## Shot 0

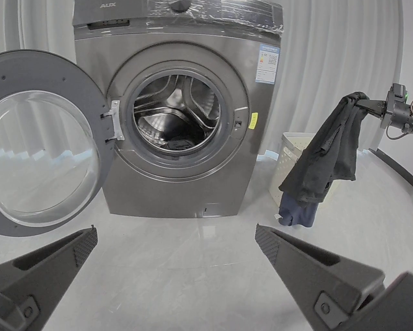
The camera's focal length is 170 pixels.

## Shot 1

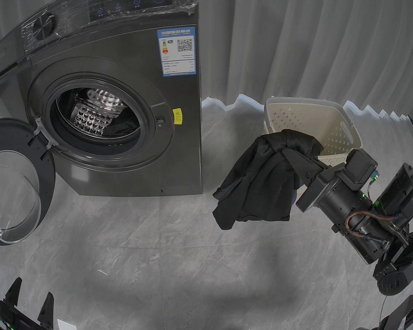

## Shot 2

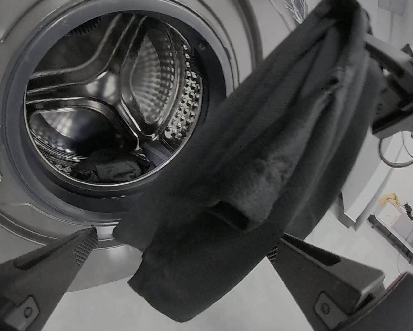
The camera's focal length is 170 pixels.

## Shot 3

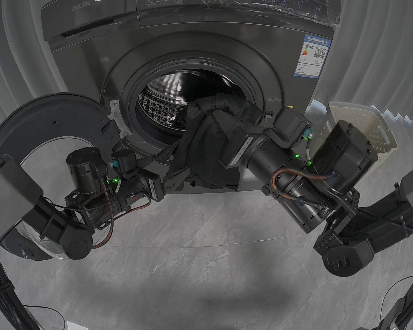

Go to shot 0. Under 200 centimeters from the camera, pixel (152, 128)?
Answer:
Yes
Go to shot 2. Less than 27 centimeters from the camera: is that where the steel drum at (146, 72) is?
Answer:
No
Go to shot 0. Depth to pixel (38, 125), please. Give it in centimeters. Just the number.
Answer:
22.4
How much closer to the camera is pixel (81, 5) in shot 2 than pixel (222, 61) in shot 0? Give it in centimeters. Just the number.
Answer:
34.0
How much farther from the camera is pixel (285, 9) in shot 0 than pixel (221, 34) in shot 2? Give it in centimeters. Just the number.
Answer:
54.5
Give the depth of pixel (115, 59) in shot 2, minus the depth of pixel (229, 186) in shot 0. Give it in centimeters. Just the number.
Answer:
-35.4
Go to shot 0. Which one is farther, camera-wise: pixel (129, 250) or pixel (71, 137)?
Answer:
pixel (129, 250)
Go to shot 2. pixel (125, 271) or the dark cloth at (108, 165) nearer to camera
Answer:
dark cloth at (108, 165)
